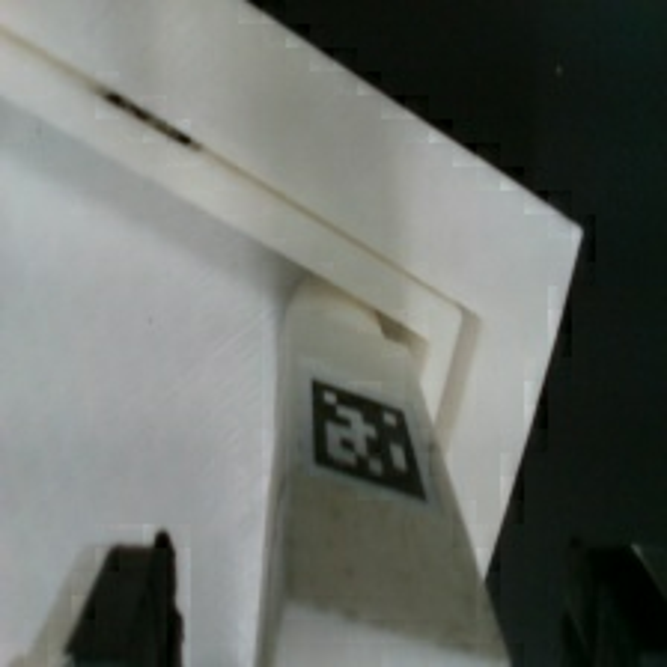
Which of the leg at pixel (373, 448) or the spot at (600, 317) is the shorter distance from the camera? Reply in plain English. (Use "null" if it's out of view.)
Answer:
The leg at pixel (373, 448) sits closer.
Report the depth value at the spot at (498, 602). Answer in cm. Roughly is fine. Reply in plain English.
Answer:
The depth is 17 centimetres.
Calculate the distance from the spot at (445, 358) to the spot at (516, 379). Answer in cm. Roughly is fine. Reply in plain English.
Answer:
I'd say 2 centimetres.
